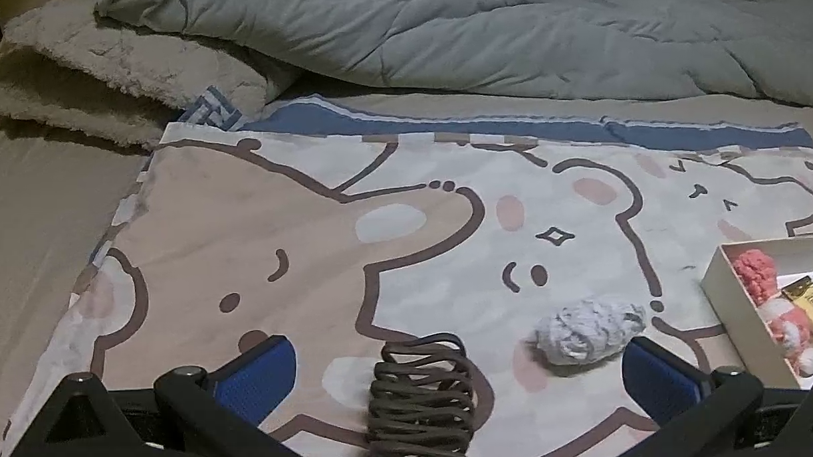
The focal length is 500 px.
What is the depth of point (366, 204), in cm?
47.4
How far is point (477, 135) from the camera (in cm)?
55.5
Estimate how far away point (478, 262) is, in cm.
42.6
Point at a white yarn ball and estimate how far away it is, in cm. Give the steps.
Location: (587, 332)
Edge pixels: (578, 301), (603, 359)
Size in the image = sqrt((603 - 578)**2 + (359 - 301)**2) = 63 px
Real size ~ 4.6 cm
Distance = focal length * real size / size in the image = 500 * 4.6 / 63 = 36.5 cm
